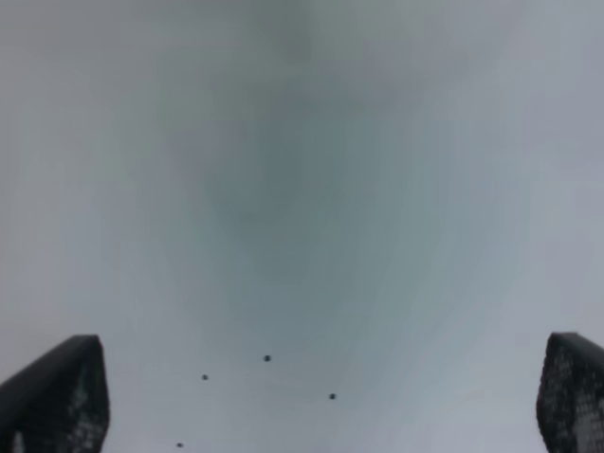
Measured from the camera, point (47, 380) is 4 inches away.
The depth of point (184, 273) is 10 inches.
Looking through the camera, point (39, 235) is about 10 inches away.
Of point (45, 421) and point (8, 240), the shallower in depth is point (45, 421).
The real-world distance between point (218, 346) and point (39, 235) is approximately 4 inches.
